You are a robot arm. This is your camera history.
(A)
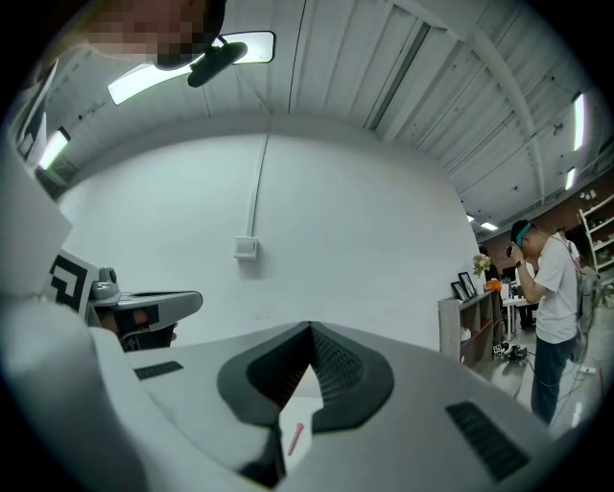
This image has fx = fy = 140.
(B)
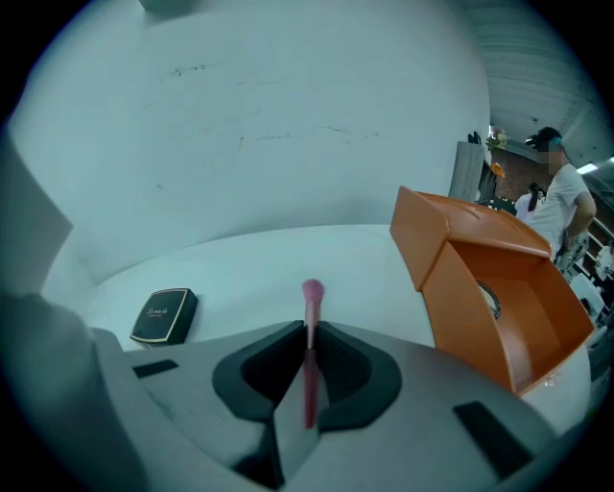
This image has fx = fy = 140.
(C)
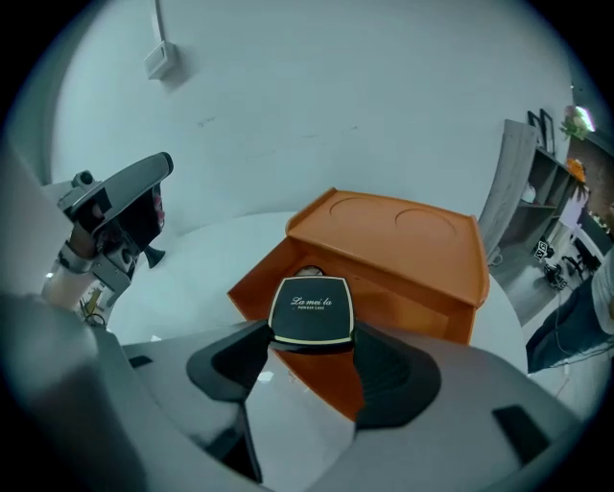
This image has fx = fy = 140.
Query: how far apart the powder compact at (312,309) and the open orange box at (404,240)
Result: roughly 0.130 m
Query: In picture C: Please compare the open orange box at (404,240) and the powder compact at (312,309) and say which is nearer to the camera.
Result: the powder compact
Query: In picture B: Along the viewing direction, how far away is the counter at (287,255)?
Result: roughly 0.200 m
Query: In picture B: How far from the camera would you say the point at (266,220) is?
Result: roughly 0.283 m
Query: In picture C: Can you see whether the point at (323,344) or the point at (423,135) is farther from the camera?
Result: the point at (423,135)
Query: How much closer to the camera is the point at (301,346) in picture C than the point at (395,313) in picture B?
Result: 0.042 m
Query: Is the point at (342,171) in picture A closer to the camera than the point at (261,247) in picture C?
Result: no
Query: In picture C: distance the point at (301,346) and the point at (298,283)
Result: roughly 0.045 m
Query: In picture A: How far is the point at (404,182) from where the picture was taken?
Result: roughly 0.924 m
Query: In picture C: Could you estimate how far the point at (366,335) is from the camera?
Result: roughly 0.070 m
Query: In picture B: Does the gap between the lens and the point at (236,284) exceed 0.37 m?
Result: no
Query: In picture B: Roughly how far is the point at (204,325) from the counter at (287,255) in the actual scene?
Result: roughly 0.131 m
